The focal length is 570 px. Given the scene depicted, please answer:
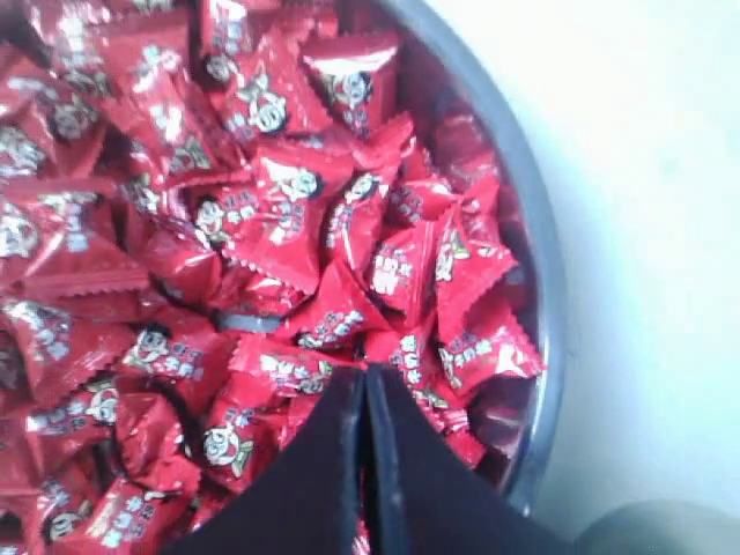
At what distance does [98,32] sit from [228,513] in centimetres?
15.4

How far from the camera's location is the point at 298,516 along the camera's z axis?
6.6 centimetres

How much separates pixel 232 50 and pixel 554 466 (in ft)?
0.56

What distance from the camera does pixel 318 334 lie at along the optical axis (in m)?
0.17

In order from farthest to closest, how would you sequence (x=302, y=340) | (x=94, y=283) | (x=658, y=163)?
(x=658, y=163) → (x=302, y=340) → (x=94, y=283)

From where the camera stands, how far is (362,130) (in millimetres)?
179

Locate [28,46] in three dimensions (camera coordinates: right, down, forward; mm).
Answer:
(-104, -63, 176)

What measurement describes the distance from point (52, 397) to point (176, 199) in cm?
6.6

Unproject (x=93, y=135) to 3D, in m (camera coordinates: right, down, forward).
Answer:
(-0.082, -0.035, 0.171)

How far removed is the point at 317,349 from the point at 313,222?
38mm

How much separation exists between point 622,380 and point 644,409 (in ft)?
0.04

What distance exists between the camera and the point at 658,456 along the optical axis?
19.5 centimetres

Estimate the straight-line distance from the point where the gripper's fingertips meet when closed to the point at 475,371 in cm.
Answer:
5.3

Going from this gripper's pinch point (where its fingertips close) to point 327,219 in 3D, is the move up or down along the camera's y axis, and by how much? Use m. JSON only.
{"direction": "up", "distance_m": 0.042}

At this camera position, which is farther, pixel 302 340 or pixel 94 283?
pixel 302 340

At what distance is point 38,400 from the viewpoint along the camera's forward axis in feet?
0.52

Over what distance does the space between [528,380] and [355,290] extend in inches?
2.16

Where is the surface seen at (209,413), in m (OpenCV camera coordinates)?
(-0.047, 0.047, 0.168)

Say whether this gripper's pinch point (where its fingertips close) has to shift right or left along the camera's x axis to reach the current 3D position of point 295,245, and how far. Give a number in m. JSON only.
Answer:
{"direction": "left", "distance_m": 0.021}

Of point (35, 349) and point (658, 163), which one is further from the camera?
point (658, 163)

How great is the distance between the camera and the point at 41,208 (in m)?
0.16

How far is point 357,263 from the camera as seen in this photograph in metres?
0.17

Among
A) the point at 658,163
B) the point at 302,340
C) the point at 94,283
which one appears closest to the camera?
the point at 94,283

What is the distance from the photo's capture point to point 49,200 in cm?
15.6

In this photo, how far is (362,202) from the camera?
0.562 feet

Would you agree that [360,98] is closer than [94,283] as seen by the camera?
No

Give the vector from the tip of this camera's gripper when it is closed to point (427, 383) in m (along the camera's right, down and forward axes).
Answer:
(0.018, 0.008, 0.052)
